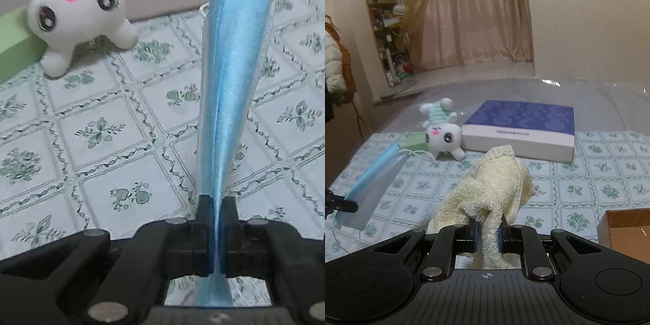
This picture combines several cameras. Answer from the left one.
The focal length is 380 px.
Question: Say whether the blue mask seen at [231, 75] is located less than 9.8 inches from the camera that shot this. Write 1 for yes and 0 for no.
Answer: 1

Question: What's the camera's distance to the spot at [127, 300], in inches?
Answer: About 2.7 inches.

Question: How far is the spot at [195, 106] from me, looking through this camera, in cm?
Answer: About 41.0 centimeters.

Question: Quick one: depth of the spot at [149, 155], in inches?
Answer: About 15.1 inches.

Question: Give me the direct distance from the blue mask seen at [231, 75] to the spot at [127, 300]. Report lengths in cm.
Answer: About 11.3 centimeters.

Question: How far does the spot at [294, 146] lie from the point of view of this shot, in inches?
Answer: About 14.7 inches.

